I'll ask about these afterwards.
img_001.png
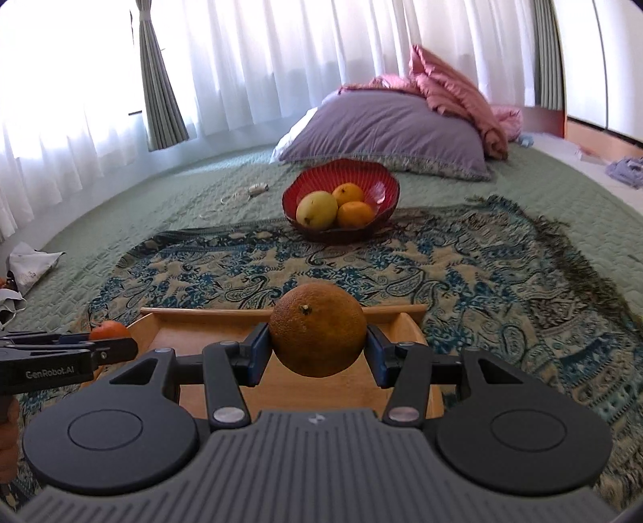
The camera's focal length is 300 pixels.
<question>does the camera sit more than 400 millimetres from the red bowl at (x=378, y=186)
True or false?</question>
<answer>true</answer>
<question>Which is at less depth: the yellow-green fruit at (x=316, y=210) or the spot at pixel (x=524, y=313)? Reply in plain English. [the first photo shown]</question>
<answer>The spot at pixel (x=524, y=313) is the nearer one.</answer>
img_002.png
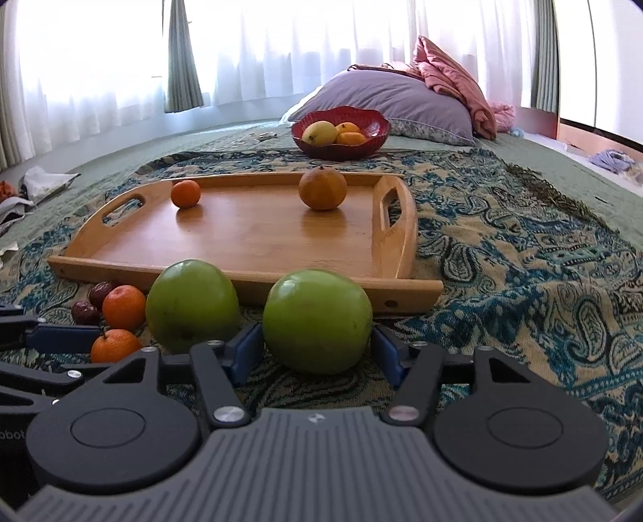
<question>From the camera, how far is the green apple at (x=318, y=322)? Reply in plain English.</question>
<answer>Somewhere near 123 millimetres.</answer>
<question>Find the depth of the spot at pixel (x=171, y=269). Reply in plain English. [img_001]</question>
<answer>500 millimetres.</answer>
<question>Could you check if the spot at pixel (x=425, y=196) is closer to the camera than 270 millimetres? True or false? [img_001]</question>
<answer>false</answer>
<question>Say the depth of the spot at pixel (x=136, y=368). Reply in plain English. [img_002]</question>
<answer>Roughly 74 millimetres from the viewpoint.</answer>
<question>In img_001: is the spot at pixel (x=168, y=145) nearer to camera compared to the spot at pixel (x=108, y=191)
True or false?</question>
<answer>false</answer>
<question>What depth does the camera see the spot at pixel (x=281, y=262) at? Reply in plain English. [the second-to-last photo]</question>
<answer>The spot at pixel (x=281, y=262) sits about 468 millimetres away.</answer>
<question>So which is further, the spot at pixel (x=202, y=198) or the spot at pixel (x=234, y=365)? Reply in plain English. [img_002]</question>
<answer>It's the spot at pixel (x=202, y=198).</answer>
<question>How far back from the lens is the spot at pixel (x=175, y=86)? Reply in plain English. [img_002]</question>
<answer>Roughly 1428 millimetres from the viewpoint.</answer>
